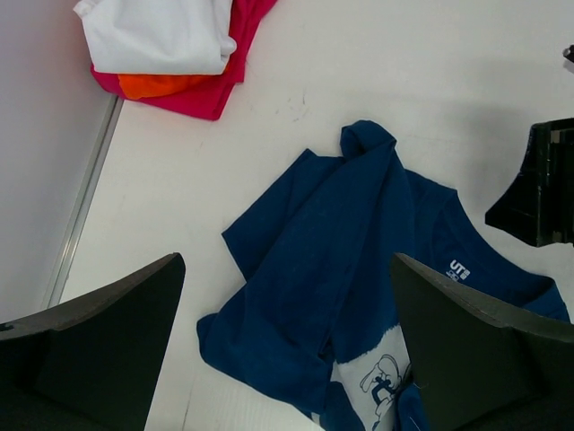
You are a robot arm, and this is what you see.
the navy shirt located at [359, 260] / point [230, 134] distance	0.237 metres
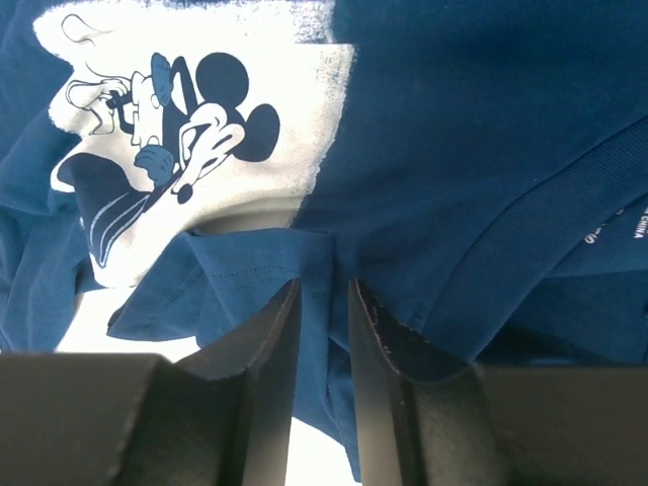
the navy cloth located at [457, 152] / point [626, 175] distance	0.050 metres
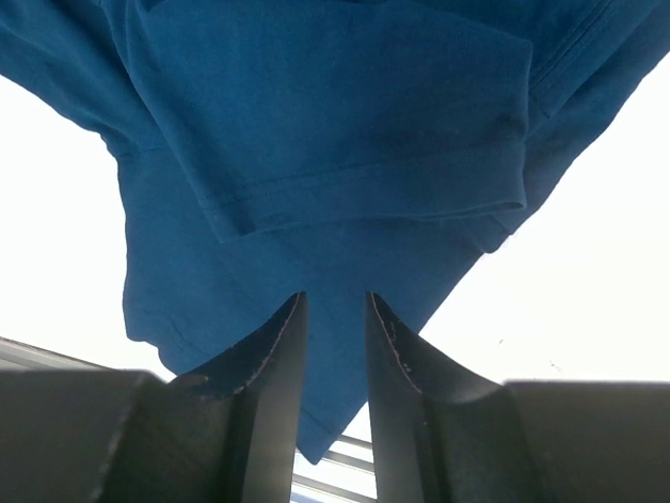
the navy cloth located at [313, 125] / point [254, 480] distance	0.149 metres
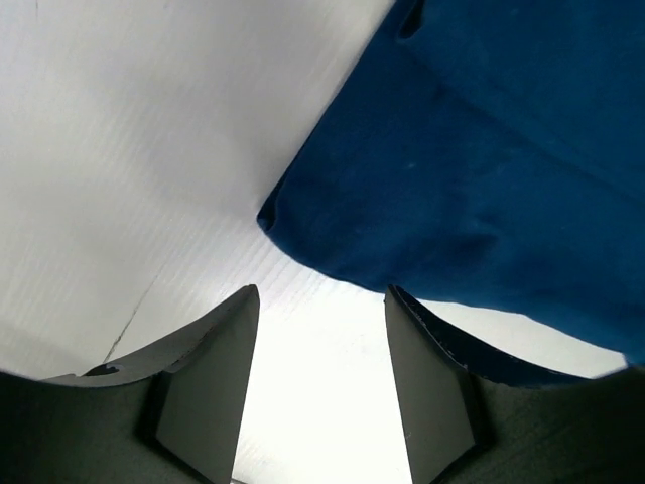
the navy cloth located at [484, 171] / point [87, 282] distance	0.184 metres
